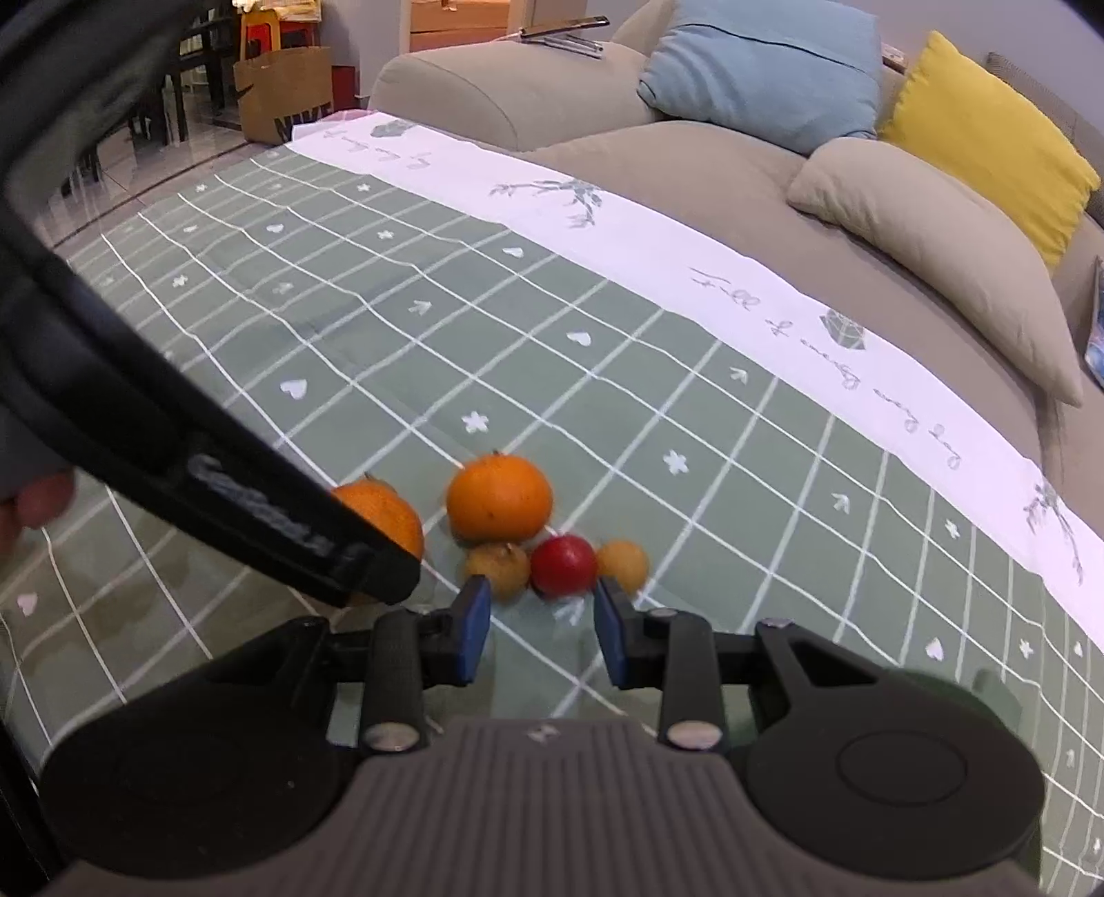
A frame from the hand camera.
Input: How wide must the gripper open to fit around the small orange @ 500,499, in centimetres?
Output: about 4.3 centimetres
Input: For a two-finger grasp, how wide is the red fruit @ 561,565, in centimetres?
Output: about 2.7 centimetres
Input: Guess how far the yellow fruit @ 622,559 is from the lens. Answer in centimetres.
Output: about 21.1 centimetres
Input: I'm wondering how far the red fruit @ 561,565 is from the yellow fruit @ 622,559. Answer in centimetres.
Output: about 2.7 centimetres
